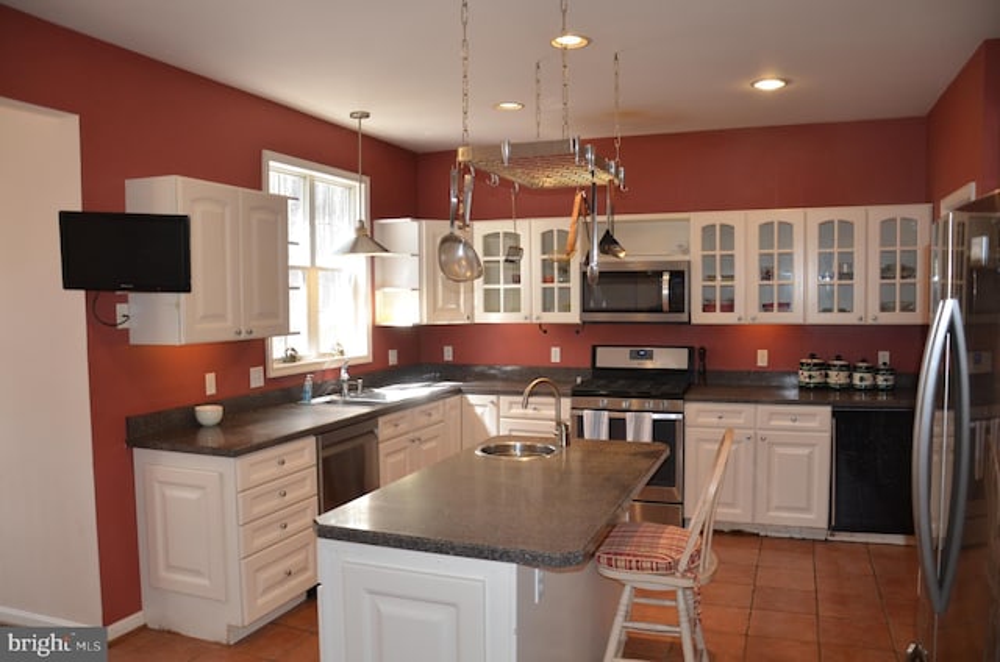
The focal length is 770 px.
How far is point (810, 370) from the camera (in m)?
4.934
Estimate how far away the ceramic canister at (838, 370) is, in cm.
487.9
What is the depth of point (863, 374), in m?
4.805
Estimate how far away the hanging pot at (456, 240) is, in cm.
262.5
